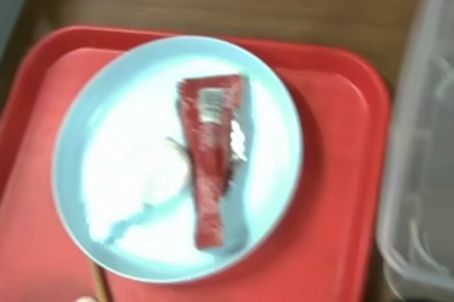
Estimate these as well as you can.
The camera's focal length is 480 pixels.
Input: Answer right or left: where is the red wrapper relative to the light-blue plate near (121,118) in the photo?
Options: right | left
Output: right
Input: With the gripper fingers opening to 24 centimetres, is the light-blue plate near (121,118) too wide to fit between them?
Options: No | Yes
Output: No
